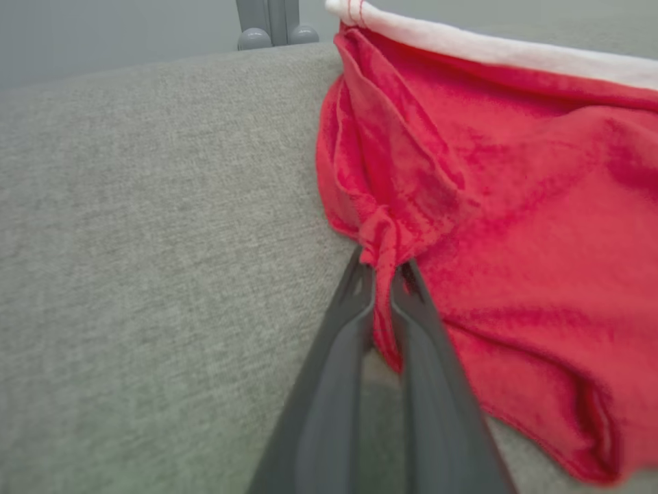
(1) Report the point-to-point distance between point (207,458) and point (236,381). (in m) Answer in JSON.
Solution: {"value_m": 0.016}
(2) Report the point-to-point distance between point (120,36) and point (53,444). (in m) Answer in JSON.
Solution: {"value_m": 0.427}
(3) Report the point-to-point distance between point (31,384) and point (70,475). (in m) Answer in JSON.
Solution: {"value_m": 0.024}
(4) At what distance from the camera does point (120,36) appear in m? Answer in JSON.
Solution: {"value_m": 0.367}
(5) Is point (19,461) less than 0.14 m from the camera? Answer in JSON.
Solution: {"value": true}
